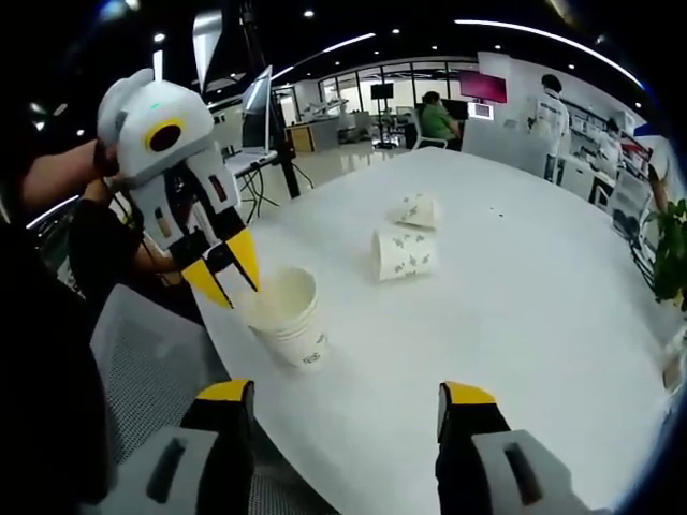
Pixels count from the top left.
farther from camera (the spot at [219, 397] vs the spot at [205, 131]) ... the spot at [205, 131]
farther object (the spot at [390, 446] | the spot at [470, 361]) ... the spot at [470, 361]
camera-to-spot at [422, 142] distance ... 182 cm
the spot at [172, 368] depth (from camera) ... 21 cm
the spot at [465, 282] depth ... 31 cm
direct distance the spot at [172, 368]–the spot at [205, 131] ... 27 cm
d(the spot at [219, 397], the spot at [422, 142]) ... 235 cm
